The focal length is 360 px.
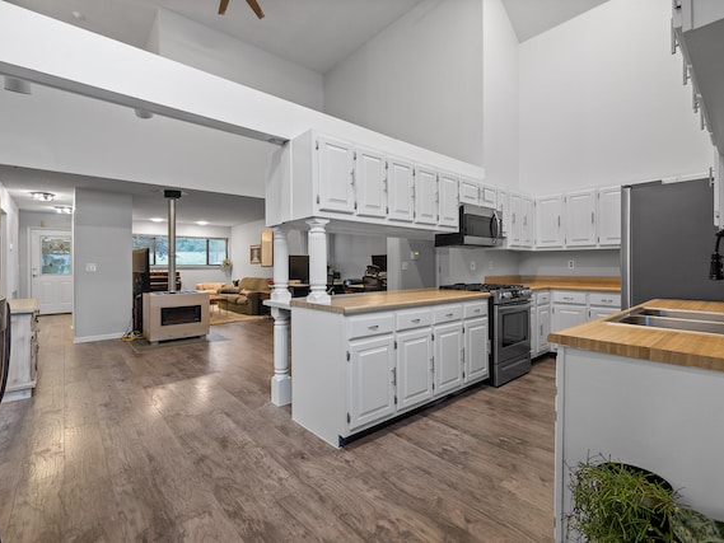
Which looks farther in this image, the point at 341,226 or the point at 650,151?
the point at 650,151

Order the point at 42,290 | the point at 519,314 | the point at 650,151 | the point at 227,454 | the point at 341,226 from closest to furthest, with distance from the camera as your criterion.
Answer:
the point at 227,454
the point at 341,226
the point at 519,314
the point at 650,151
the point at 42,290

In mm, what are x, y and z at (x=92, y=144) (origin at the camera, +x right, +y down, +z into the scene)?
(-3540, -1668, 4589)

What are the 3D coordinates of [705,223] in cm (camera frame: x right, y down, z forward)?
(238, -34, 263)

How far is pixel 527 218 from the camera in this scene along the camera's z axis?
5.05 metres

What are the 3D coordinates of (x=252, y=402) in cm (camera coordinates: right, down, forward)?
(-96, 114, 311)

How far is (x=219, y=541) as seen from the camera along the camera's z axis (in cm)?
153

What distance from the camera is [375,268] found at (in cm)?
759

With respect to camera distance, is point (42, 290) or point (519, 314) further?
point (42, 290)

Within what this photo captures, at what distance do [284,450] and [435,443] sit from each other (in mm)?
992

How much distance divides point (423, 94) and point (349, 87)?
2.06 metres

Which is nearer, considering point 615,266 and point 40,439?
point 40,439

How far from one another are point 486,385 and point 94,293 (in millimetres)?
5913

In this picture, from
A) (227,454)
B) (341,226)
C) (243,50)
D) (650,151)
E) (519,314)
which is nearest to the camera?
(227,454)

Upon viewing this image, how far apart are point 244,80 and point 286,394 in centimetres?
576

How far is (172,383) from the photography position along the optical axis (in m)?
3.60

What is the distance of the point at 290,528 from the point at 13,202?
28.3 ft

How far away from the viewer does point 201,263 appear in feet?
37.3

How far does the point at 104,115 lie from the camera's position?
15.4ft

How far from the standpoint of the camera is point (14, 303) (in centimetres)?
354

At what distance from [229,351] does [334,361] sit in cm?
309

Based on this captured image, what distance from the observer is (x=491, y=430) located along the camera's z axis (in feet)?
8.58

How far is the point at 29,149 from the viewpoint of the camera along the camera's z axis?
13.6ft
